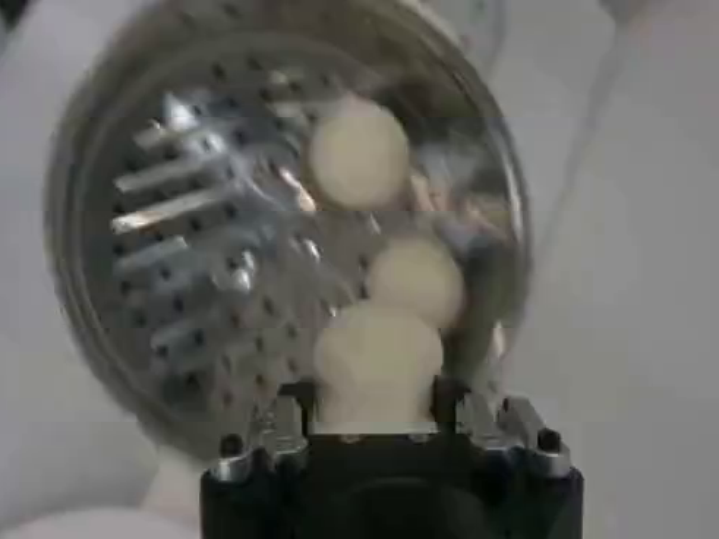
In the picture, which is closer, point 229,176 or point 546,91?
point 229,176

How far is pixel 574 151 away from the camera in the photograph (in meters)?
0.659

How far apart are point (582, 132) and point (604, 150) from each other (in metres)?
0.060

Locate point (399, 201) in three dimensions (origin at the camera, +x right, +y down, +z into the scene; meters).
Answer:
(0.031, -0.053, 0.377)

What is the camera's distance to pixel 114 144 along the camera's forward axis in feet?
0.948

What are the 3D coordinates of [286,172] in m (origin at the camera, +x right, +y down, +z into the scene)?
(-0.052, -0.069, 0.340)

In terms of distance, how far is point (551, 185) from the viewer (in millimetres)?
640

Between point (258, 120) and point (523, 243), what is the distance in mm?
203

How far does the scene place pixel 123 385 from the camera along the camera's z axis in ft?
0.881

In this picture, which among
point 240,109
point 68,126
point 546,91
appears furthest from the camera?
point 546,91

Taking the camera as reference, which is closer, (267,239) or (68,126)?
(68,126)

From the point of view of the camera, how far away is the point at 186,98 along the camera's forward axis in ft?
1.029

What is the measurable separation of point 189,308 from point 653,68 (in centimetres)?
64.2

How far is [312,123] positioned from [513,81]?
1.259ft

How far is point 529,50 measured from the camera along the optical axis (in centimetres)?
63.5

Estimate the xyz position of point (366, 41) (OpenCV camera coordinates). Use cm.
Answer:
(0.5, -16.0, 33.8)

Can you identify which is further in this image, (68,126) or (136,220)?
(136,220)

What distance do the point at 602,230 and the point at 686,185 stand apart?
0.099 metres

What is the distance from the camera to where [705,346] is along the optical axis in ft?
1.692

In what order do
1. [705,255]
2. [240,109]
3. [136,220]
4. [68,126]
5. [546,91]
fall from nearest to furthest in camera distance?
[68,126]
[136,220]
[240,109]
[705,255]
[546,91]

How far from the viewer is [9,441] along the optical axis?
37.9 centimetres

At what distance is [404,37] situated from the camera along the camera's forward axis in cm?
31.9

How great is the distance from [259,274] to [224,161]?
0.080m
